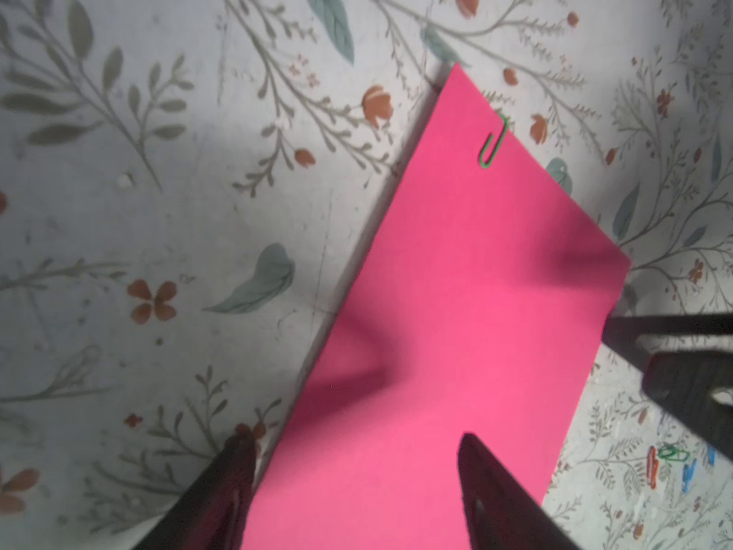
Question: Point column 635, row 44 farther than point column 89, row 248 by? Reply in plain English.
Answer: My estimate is 8 centimeters.

Question: In this picture, how far from the camera is point column 622, row 59? Reply in plain English.
Answer: 15 centimeters or so.

Question: Verify: point column 391, row 162 has smaller depth from the camera than point column 51, row 328. Write 1 for yes and 0 for no.
Answer: 0

Question: Determine whether point column 334, row 313 is located at a distance greater than 4.4 centimeters from the camera. Write 1 for yes and 0 for no.
Answer: 1

Question: need distance point column 51, row 328 to point column 391, row 162
Reply in plain English.
Answer: ~11 centimeters

Question: Let me know the depth of point column 373, row 172. Reply in plain English.
Answer: 11 centimeters.

